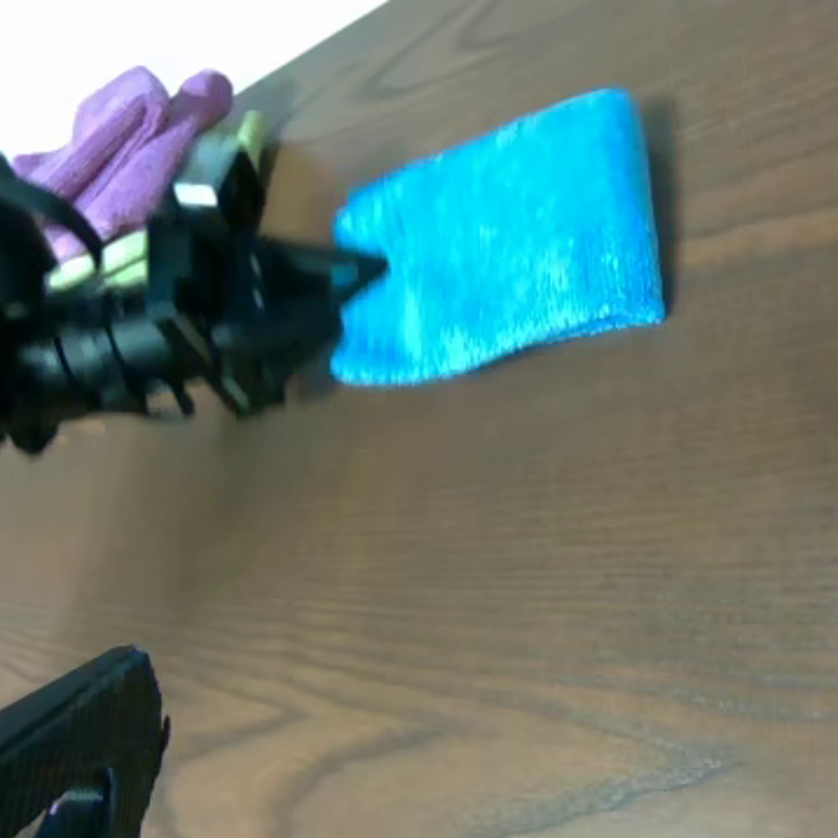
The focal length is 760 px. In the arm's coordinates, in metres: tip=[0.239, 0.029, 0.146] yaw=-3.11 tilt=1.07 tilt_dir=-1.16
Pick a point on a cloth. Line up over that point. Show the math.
Cloth: at (504, 223)
Going straight down, the gripper lands at: (831, 787)
Gap right in the image: about -0.090 m
Gap up in the image: about 0.233 m
Image right, in the arm's axes = (cos(yaw), sin(yaw)) = (cos(-3.11), sin(-3.11)) = (-1.000, -0.032)
Image up, in the arm's axes = (-sin(yaw), cos(yaw)) = (0.032, -1.000)
Move = gap right * image right + gap up * image up = -0.090 * (-1.000, -0.032) + 0.233 * (0.032, -1.000) = (0.097, -0.230) m
New position = tip + move = (0.239, 0.029) + (0.097, -0.230) = (0.336, -0.201) m
Distance to move = sqrt(0.097^2 + (-0.230)^2) = 0.250 m
Lined up before the move (within 0.02 m)? 0.250 >= 0.02, so no
